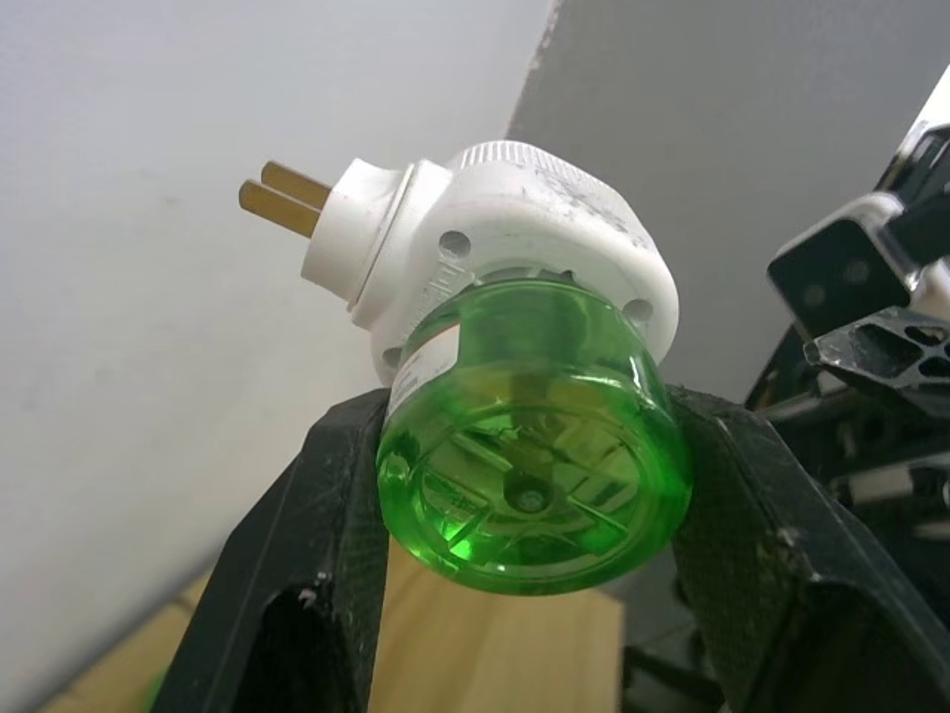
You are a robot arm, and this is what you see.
How wide does the green liquid bottle near 536,476 measure? Answer: 39 millimetres
